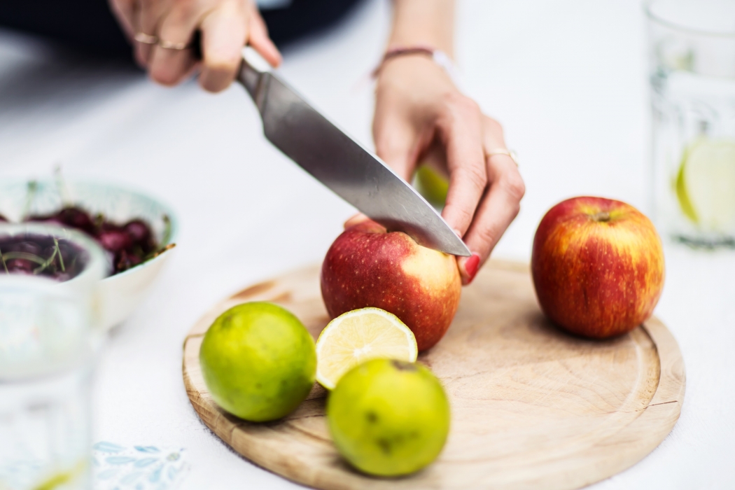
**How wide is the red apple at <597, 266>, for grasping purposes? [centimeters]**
7.6 cm.

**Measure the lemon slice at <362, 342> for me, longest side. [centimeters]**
5.1 cm.

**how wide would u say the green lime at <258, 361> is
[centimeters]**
5.8 cm.

